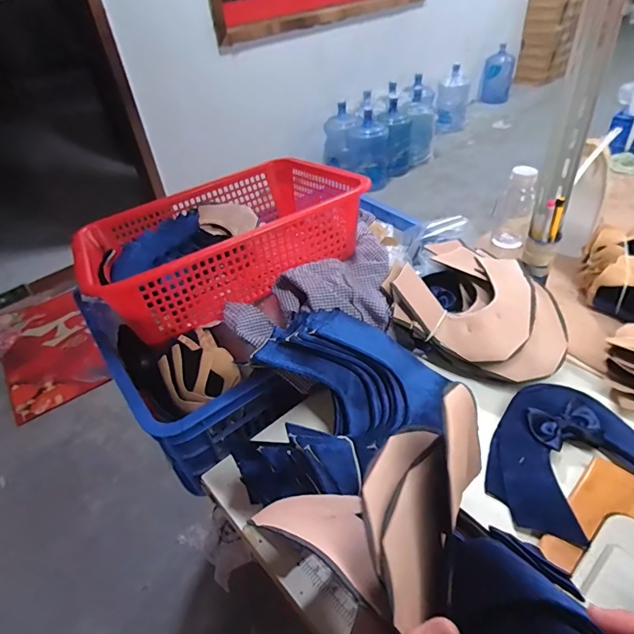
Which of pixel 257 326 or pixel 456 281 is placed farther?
pixel 456 281

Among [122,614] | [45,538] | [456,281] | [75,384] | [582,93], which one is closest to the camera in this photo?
[582,93]

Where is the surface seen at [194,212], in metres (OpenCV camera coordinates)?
(-0.198, -0.169, 0.693)

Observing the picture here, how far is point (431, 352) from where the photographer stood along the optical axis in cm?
64.6

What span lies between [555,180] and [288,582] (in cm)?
59.1

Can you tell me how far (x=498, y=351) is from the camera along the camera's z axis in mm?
567

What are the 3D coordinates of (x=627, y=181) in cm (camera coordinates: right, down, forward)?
(74.3, -32.4, 102.6)

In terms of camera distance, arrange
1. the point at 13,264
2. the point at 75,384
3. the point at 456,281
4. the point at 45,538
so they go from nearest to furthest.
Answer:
the point at 456,281 < the point at 45,538 < the point at 75,384 < the point at 13,264

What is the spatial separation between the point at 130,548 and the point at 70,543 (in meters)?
0.177

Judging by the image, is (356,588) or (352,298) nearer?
(356,588)

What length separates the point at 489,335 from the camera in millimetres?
576

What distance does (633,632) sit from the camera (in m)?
0.233

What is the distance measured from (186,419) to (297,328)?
17.3 cm

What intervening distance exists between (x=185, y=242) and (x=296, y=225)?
0.613 ft

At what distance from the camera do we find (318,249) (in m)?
0.634

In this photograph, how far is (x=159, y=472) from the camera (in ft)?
4.321

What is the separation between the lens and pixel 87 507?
4.133ft

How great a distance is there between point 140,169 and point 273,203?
5.168 feet

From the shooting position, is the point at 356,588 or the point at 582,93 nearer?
the point at 356,588

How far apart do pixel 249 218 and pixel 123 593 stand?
1.011m

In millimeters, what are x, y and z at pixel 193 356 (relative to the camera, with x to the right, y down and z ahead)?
(-158, 50, 550)

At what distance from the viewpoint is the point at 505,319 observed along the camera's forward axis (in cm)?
57.5

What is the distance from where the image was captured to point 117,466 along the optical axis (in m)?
1.339
